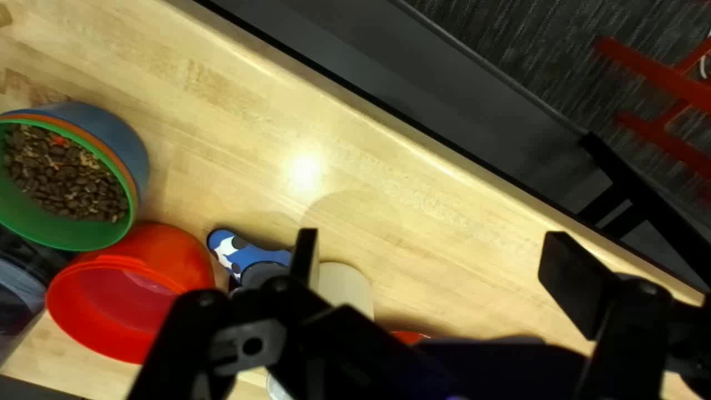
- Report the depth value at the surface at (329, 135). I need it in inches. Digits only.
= 13.6
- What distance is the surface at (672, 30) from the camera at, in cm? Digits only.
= 124.3
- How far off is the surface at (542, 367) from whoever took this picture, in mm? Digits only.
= 87
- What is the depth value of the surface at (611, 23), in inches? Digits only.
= 48.6
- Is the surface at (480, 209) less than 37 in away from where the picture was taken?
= yes
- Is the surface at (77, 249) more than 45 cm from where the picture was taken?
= no
